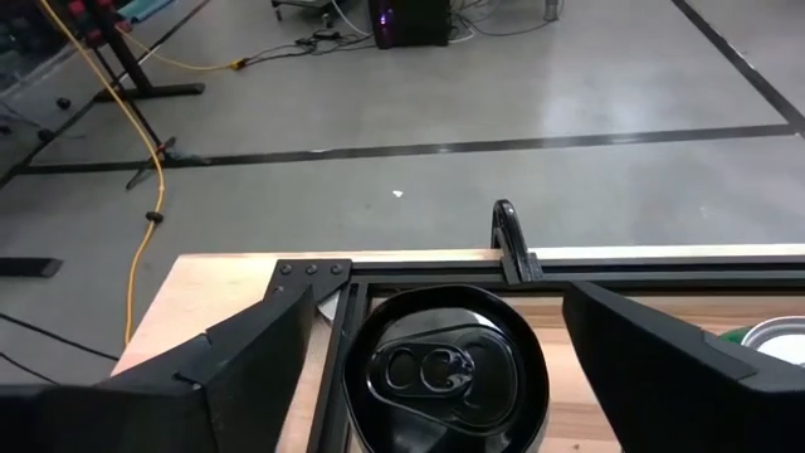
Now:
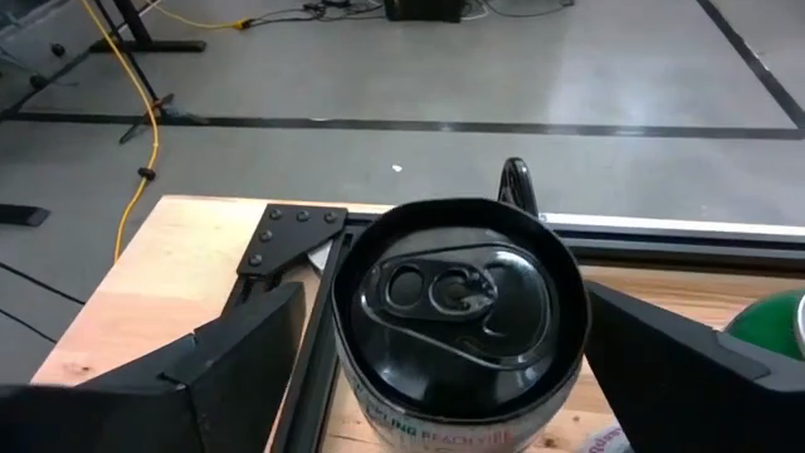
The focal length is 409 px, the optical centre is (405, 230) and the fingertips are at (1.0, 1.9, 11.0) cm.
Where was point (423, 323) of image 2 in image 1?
[417, 400]
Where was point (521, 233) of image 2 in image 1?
[493, 311]
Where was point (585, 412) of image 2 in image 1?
[587, 440]
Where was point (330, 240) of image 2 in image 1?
[338, 291]
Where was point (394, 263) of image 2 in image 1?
[391, 347]
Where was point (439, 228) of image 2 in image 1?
[427, 310]
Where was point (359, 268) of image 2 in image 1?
[364, 348]
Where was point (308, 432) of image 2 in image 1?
out of view
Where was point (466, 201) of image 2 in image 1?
[448, 288]
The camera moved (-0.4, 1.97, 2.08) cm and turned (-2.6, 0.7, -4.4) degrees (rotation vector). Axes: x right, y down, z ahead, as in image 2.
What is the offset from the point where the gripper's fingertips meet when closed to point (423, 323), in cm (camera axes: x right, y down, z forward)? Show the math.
In image 1: (417, 400)
Lens distortion: small
Without the rotation = (417, 400) rotated by (2.6, -0.7, 4.4) degrees = (400, 379)
Parallax in y = 379 - 323 = 56 px
Pixels from centre = 379 - 230 = 149 px
Depth = (focal length * move down - pixels from centre * move ahead) / parallax = (409 * 1.97 - 149 * 2.08) / 56 = (805.73 - 309.92) / 56 = 495.81 / 56 = 8.9 cm
Right of the camera = (x - centre x) * depth / focal length = (423 - 405) * 8.9 / 409 = 0.4 cm
Down from the camera = (y - centre y) * depth / focal length = (323 - 230) * 8.9 / 409 = 2.0 cm
From the fingertips = (right, down, depth) - fingertips = (0.4, 2.0, 8.9) - (1.0, 1.9, 11.0) = (-0.6, 0.1, -2.1) cm
Between the fingers? yes
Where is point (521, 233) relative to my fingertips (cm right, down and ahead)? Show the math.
In image 1: (493, 311)
Lens distortion: small
Without the rotation = (493, 311) rotated by (2.6, -0.7, 4.4) degrees = (481, 298)
Parallax in y = 298 - 233 = 65 px
Pixels from centre = 298 - 230 = 68 px
Depth = (focal length * move down - pixels from centre * move ahead) / parallax = (409 * 1.97 - 68 * 2.08) / 65 = (805.73 - 141.44) / 65 = 664.29 / 65 = 10.2 cm
Right of the camera = (x - centre x) * depth / focal length = (521 - 405) * 10.2 / 409 = 2.9 cm
Down from the camera = (y - centre y) * depth / focal length = (233 - 230) * 10.2 / 409 = 0.1 cm
From the fingertips = (right, down, depth) - fingertips = (2.9, 0.1, 10.2) - (1.0, 1.9, 11.0) = (1.9, -1.8, -0.8) cm
Between the fingers? no
